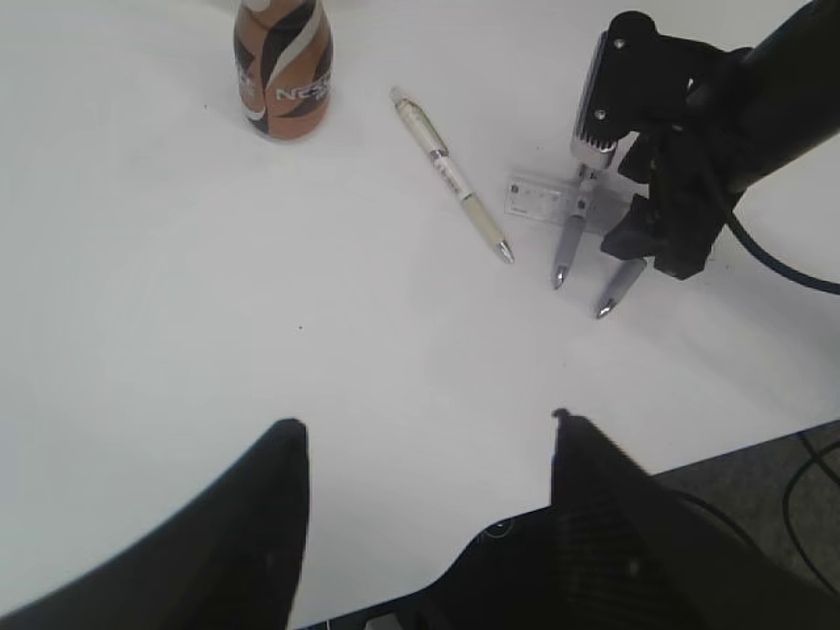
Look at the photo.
Which side of the pen near (415, 118), left or right in the image, would need padding to protect it from a sideways knock against the bottle near (281, 36)?
[A] right
[B] left
=> B
Facing the camera, which way do I nudge the pen near (415, 118) so it gets nearer the bottle near (281, 36), my right or left?
[A] right
[B] left
=> A
